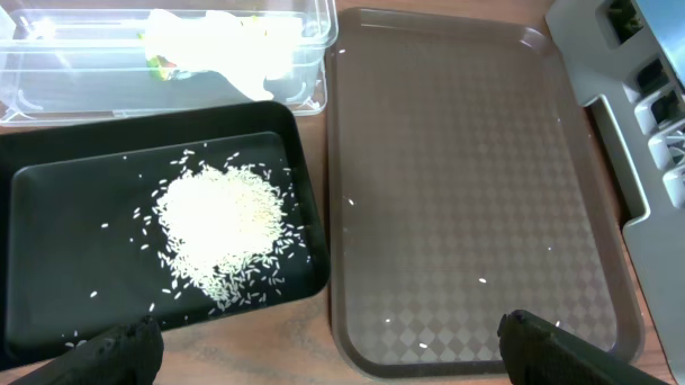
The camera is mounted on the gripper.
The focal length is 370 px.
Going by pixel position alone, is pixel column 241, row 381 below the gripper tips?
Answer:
Yes.
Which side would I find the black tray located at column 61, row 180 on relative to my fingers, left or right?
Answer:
Left.
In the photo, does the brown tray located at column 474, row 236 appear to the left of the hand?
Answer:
No.
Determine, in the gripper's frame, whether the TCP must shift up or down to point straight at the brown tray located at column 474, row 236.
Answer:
Down.
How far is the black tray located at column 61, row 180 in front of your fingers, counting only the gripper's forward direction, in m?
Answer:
0.236m.
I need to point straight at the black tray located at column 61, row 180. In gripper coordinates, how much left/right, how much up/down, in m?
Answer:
0.244m to the left / 0.055m down.
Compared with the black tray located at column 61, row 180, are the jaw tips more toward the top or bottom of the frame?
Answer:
Bottom.
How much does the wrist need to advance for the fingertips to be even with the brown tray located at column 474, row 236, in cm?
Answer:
24.4cm.
